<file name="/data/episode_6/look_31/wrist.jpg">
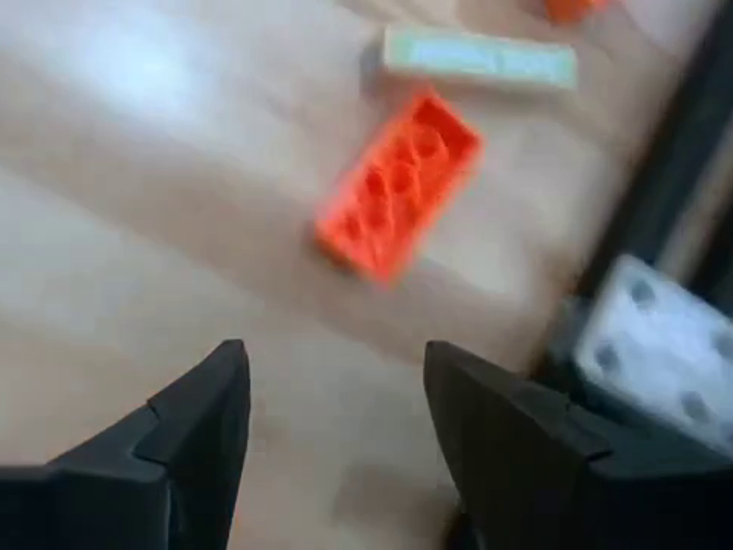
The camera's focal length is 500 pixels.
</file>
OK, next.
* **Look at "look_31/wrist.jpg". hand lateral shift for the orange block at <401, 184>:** Right 2.7 centimeters.
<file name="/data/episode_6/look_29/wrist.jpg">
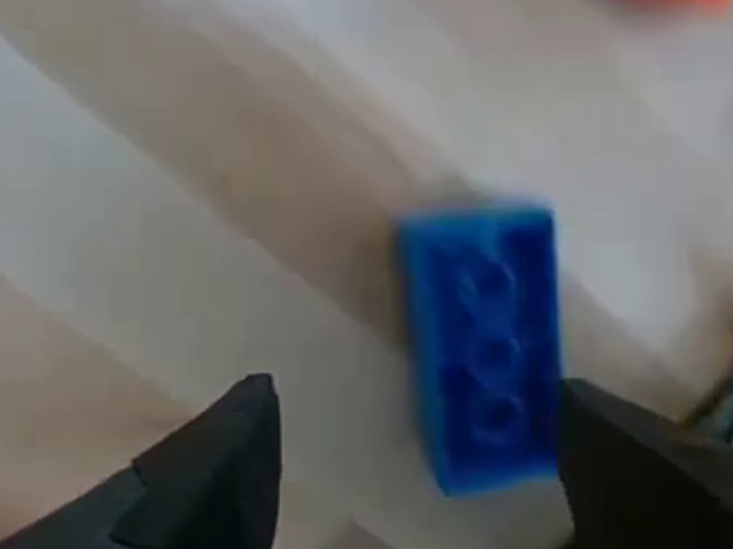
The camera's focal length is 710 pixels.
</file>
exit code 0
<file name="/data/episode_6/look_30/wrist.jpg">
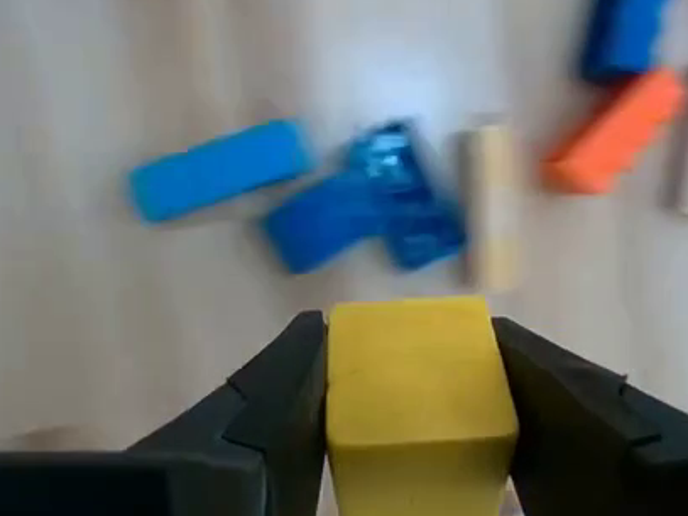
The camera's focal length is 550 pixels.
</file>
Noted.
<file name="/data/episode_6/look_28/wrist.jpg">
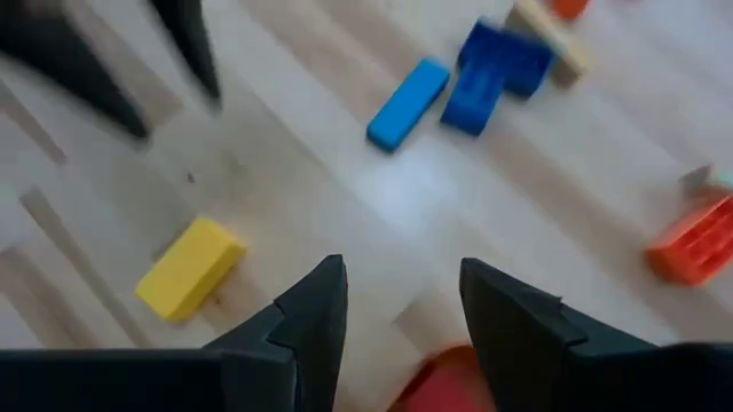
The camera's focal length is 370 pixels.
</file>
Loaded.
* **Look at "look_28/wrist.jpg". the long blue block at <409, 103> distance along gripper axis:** 18.5 centimeters.
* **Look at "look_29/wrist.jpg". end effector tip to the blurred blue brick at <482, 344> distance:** 5.8 centimeters.
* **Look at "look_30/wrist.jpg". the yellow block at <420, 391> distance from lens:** 8.7 centimeters.
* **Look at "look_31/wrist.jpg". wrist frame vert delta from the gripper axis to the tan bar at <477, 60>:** Up 6.7 centimeters.
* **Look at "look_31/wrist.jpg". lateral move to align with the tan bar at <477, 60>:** Right 5.7 centimeters.
